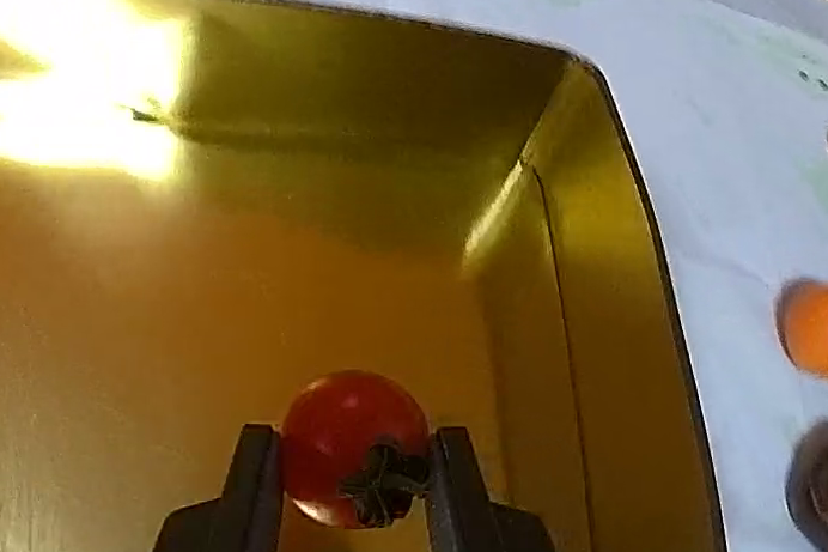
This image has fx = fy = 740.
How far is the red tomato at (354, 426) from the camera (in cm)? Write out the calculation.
Real size ~ 2.7 cm
Opposite edges: (354, 371), (354, 527)
Apparent size = 527 - 371 = 156 px
Distance from the camera = focal length * real size / apparent size = 740 * 2.7 / 156 = 12.8 cm
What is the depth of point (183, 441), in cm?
17.8
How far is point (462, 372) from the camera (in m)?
0.20
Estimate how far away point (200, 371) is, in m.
0.19
